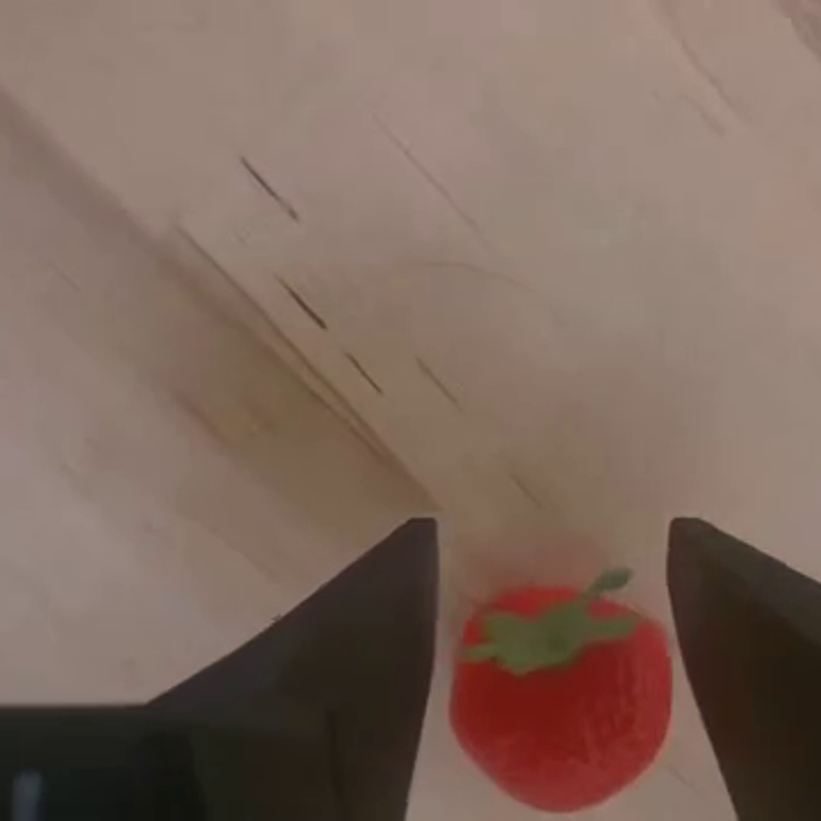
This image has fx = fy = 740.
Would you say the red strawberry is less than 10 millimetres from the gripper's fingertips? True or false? False
